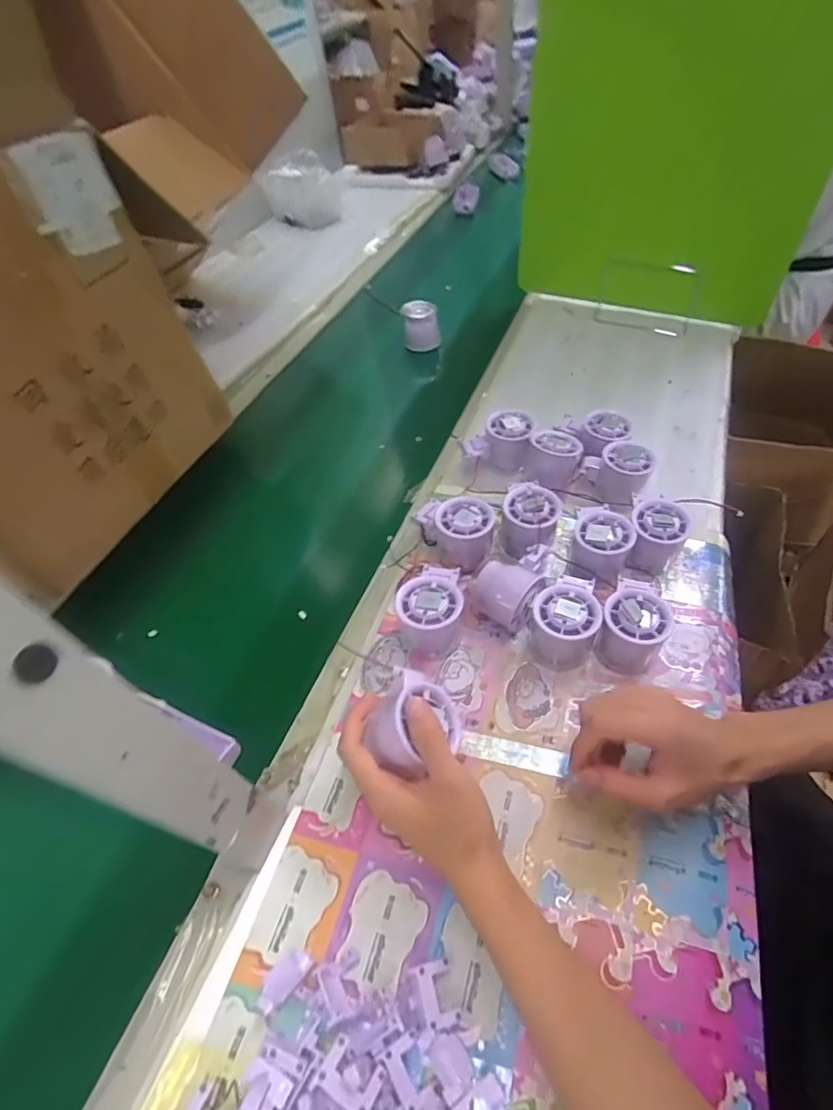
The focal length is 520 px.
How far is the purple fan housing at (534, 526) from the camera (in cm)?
54.3
